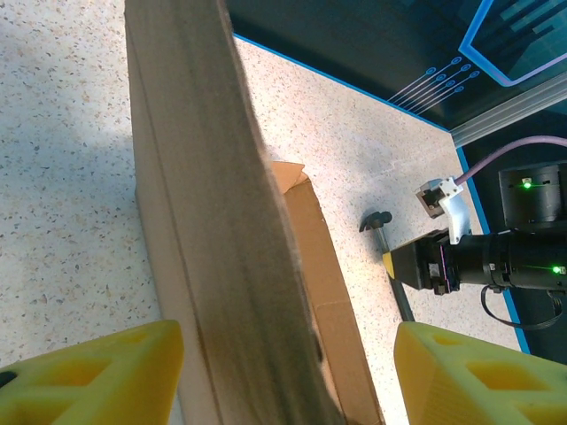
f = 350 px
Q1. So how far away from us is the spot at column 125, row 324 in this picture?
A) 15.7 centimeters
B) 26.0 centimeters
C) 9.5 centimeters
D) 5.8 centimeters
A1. B) 26.0 centimeters

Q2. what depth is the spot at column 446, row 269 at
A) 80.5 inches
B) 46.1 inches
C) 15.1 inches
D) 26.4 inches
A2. C) 15.1 inches

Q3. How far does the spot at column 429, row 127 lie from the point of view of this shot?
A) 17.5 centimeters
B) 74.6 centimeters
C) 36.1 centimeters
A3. B) 74.6 centimeters

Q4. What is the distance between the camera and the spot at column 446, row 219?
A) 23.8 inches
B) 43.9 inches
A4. A) 23.8 inches

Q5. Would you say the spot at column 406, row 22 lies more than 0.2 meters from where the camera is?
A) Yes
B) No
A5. A) Yes

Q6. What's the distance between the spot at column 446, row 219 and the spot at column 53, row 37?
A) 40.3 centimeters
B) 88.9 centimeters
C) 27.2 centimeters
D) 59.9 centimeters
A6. D) 59.9 centimeters

